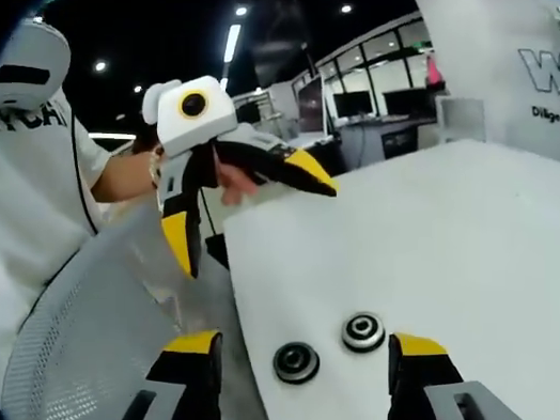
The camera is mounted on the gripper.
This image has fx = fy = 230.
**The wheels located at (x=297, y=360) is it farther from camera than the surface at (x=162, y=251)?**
nope

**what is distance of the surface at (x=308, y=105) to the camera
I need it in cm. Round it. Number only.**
84

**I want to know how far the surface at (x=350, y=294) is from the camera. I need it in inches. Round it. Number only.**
10

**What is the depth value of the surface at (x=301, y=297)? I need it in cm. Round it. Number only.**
27

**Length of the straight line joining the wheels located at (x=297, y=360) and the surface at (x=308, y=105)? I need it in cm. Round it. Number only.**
88

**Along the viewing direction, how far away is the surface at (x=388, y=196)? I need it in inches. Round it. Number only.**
18

